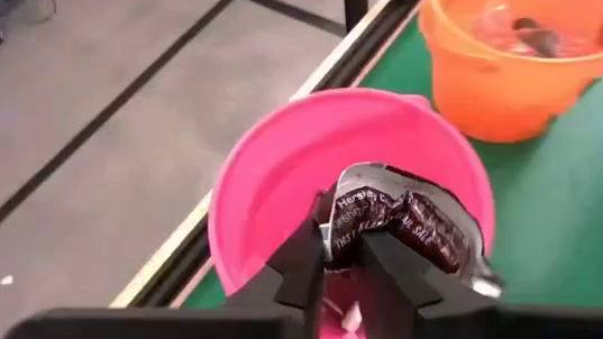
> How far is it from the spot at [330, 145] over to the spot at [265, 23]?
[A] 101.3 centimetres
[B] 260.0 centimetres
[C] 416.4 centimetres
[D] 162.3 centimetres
[D]
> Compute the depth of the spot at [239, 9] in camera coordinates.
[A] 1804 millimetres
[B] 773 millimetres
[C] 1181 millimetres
[A]
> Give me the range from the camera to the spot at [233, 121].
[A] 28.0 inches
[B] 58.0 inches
[B]
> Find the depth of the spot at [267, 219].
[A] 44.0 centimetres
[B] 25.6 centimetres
[B]
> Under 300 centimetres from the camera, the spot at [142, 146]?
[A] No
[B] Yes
[B]
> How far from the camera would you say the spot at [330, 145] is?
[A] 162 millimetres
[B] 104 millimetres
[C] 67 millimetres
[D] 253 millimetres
[D]
